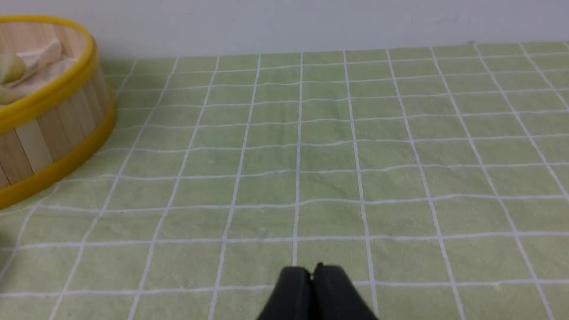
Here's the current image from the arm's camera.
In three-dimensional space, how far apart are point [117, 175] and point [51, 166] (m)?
0.049 m
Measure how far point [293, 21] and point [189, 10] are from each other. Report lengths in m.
0.113 m
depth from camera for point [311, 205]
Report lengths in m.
0.373 m
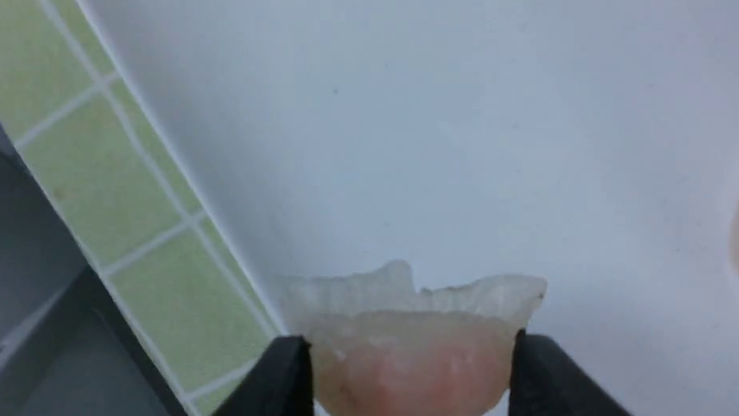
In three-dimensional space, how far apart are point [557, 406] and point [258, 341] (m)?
0.131 m
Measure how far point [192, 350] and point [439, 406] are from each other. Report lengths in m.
0.118 m
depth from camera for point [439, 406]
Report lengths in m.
0.116 m
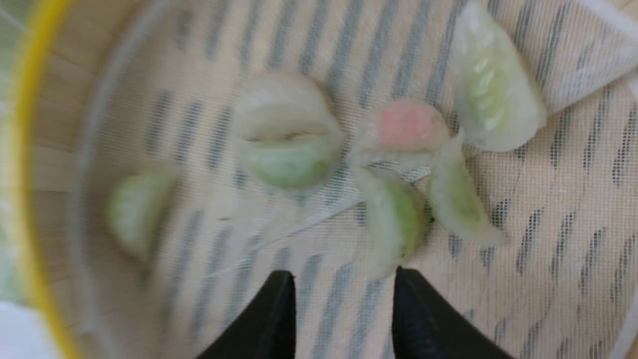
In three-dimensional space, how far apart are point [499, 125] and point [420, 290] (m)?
0.093 m
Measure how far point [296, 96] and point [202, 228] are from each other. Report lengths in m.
0.070 m
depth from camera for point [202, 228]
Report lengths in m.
0.198 m
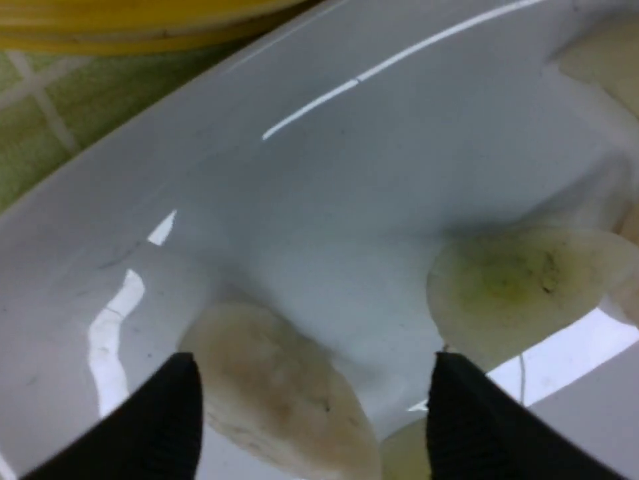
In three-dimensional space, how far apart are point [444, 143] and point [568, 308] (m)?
0.051 m
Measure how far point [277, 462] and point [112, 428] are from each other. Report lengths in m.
0.063 m
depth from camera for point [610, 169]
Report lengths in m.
0.154 m
